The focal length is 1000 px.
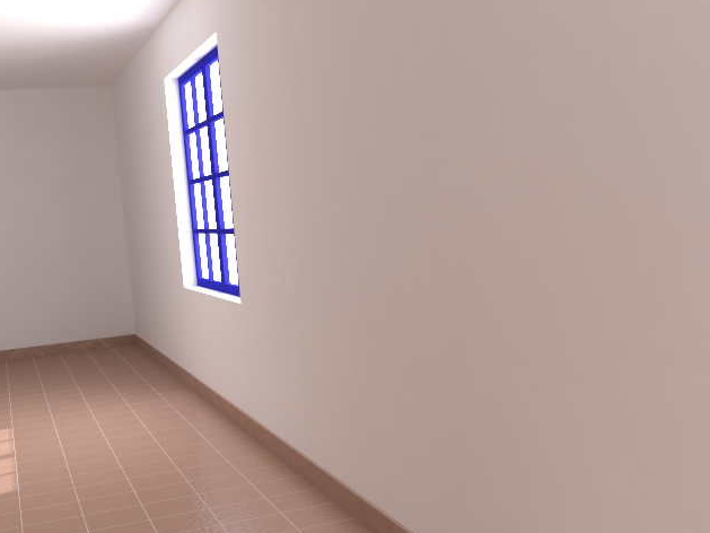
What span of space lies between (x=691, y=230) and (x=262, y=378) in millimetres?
3476

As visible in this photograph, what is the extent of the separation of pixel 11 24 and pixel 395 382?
4317mm

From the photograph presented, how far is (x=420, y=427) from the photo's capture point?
3.14 m

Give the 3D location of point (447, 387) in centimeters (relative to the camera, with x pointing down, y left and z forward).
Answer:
(35, -27, 291)

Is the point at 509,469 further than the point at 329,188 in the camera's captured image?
No

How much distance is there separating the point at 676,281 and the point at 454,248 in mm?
966

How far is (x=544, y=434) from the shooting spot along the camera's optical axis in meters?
2.40

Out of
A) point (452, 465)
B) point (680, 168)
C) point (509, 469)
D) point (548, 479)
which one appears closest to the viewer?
point (680, 168)

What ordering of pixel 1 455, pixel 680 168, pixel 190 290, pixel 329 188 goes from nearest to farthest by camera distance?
pixel 680 168 → pixel 329 188 → pixel 1 455 → pixel 190 290

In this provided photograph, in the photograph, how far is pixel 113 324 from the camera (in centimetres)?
974

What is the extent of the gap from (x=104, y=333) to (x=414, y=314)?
23.4 ft

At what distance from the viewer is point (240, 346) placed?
5.44 m

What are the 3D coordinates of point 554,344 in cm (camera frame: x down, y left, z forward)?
(18, -46, 231)

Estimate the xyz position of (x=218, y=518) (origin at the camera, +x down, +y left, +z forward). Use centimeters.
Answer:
(99, 54, 396)

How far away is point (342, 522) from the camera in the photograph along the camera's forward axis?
12.4ft

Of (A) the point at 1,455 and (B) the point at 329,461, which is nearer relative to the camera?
(B) the point at 329,461

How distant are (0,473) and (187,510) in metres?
1.42

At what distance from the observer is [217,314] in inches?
235

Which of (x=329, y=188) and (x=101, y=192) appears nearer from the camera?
(x=329, y=188)

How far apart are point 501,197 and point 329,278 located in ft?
4.84

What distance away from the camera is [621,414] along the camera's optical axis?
2.08 meters

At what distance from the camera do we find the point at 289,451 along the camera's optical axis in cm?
465

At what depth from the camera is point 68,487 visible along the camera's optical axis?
465cm
